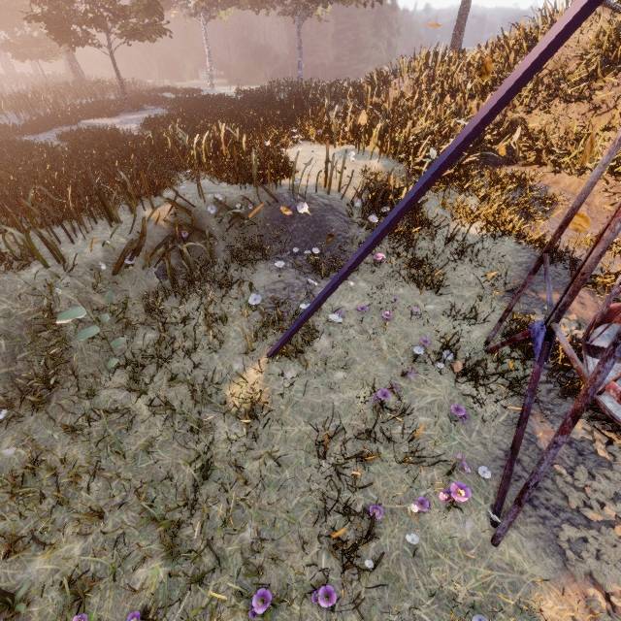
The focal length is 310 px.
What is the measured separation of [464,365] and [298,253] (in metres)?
4.66

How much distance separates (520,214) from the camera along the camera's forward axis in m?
9.37

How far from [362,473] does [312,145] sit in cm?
1206

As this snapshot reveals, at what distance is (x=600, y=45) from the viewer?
1157 centimetres

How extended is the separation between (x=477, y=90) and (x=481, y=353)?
1360 centimetres

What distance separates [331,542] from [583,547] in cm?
268

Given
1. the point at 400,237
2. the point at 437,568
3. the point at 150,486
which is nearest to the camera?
the point at 437,568

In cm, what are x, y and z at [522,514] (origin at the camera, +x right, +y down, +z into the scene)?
(238, 229, 349)

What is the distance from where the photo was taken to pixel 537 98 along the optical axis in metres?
12.1

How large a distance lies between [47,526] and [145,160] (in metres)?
10.3

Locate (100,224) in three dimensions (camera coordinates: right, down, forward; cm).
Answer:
(-483, -197, 714)

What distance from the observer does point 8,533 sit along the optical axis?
11.5ft

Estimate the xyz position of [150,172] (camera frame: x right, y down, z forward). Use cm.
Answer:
(-481, -417, 936)

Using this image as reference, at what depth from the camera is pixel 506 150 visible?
478 inches

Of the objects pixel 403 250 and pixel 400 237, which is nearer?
pixel 403 250

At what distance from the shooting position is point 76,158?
11312 mm

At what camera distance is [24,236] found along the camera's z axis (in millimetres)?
5520

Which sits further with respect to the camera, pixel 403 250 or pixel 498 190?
pixel 498 190

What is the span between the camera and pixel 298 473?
12.8ft

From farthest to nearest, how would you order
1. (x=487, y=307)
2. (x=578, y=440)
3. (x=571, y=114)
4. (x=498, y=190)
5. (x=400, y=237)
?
(x=571, y=114) > (x=498, y=190) > (x=400, y=237) > (x=487, y=307) > (x=578, y=440)

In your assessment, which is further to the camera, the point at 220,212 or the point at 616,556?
the point at 220,212

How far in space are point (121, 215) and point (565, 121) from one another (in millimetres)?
15202

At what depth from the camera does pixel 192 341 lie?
5309 millimetres
